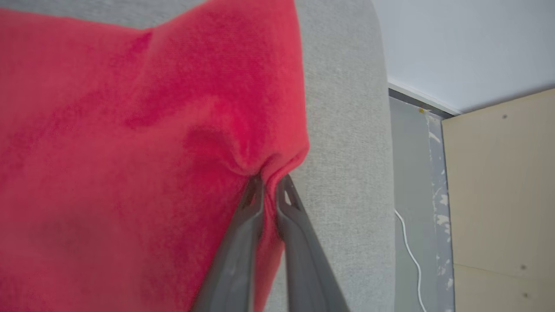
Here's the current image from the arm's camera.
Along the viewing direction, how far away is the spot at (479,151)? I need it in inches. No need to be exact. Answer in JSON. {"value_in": 28}
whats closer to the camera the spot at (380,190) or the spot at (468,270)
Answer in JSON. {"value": "spot at (380,190)"}
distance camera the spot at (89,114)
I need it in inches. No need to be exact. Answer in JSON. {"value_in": 4}
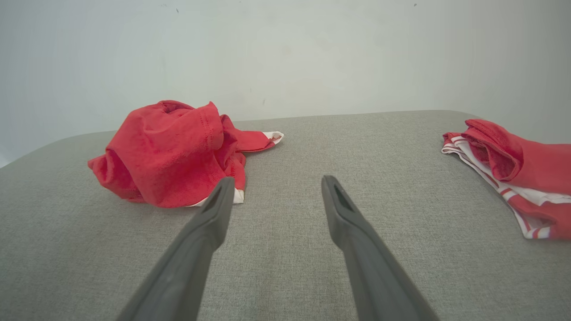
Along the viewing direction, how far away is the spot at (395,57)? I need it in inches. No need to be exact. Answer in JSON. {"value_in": 21}
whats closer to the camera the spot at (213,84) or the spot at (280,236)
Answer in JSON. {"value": "spot at (280,236)"}
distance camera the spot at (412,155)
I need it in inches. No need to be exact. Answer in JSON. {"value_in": 11}
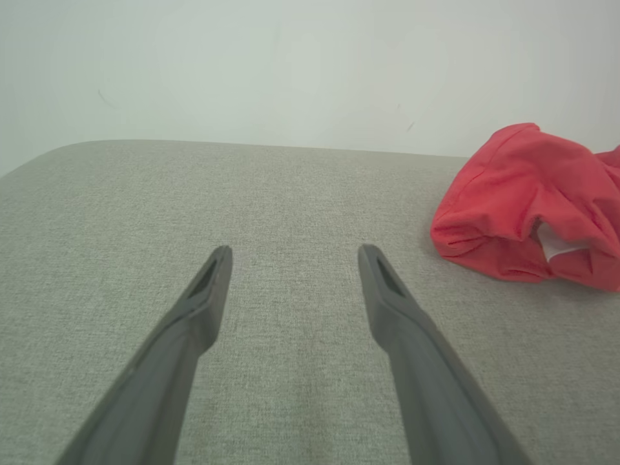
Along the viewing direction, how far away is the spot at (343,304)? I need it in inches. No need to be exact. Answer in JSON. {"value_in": 8}
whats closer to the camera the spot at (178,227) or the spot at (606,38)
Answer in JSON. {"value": "spot at (178,227)"}
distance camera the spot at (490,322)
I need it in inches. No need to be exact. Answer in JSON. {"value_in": 8}
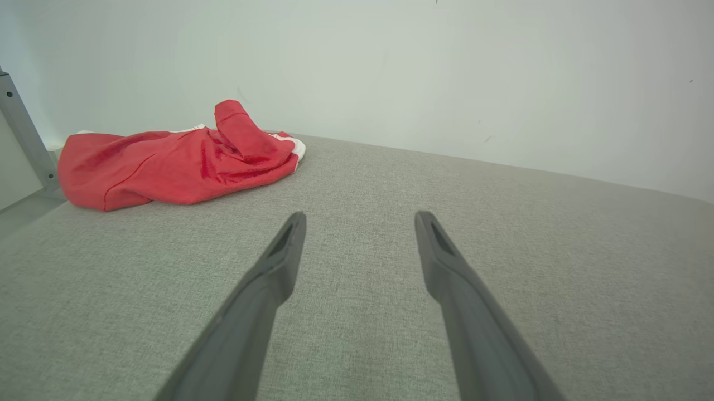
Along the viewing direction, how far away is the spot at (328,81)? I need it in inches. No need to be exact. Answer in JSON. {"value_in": 23}
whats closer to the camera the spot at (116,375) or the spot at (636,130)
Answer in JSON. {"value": "spot at (116,375)"}
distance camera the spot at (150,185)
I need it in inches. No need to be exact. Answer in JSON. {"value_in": 11}
